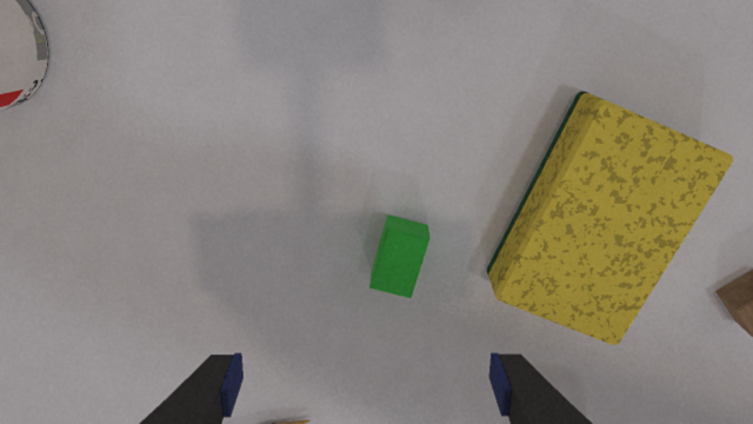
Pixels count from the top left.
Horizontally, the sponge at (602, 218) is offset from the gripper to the right.
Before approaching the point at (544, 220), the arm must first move 83 mm to the right and 11 mm up.
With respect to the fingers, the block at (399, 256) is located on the right.
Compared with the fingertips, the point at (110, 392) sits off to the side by 155 mm to the left.
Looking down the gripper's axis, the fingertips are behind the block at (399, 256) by 113 mm.
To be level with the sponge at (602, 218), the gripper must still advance 98 mm.
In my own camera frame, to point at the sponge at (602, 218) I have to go up.
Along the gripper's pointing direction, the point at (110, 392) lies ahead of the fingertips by 141 mm.
